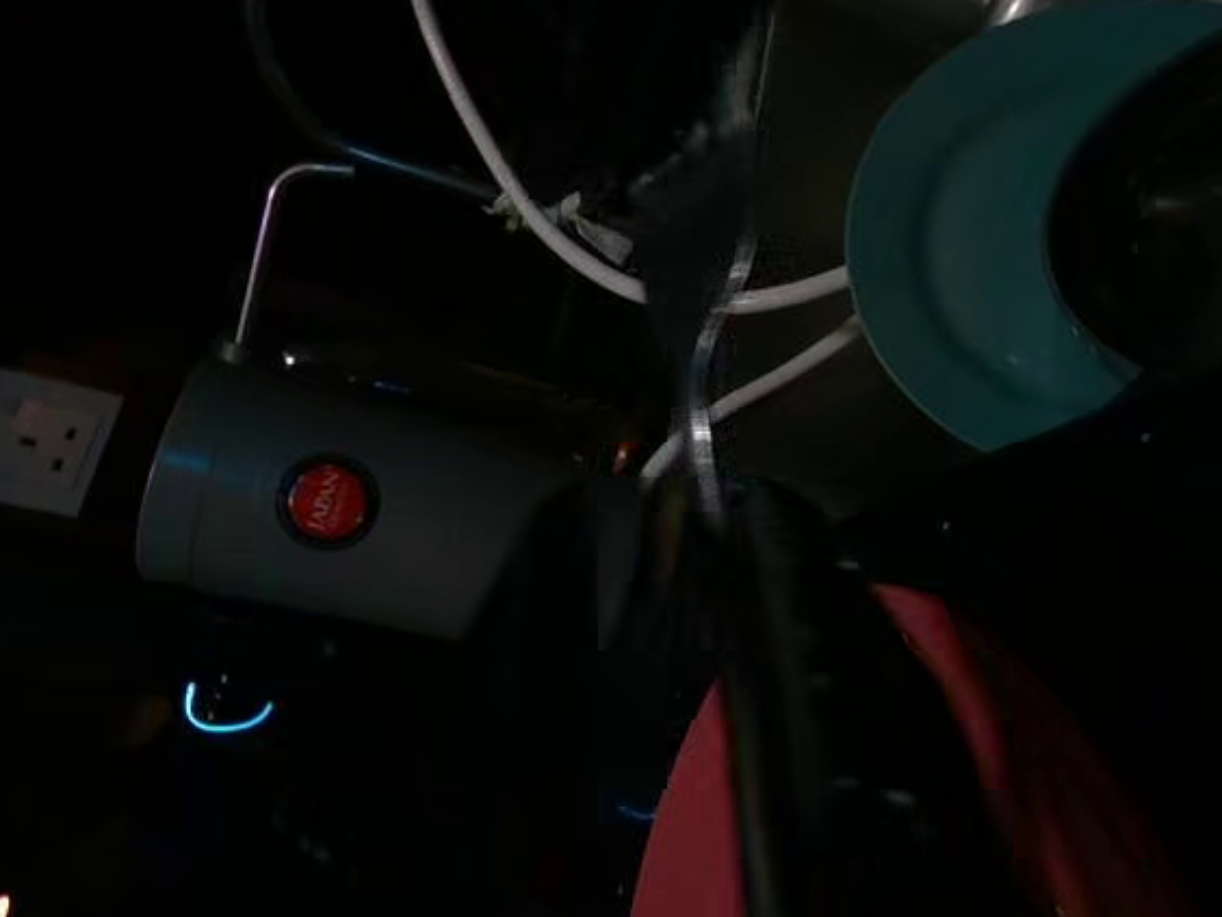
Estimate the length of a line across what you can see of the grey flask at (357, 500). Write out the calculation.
Real size ≈ 11.4 cm
Edges: (329, 615), (382, 401)
Size in pixels = √((382 − 329)² + (615 − 401)²) = 220 px
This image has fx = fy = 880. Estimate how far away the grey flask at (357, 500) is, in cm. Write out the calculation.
Depth = focal length × real size ÷ size in pixels = 880 × 11.4 ÷ 220 = 45.6 cm
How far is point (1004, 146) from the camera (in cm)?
34.8
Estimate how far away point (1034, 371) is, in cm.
33.5
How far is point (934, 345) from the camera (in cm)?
36.1
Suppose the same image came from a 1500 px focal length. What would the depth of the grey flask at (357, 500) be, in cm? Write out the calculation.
Depth = focal length × real size ÷ size in pixels = 1500 × 11.4 ÷ 220 = 77.7 cm
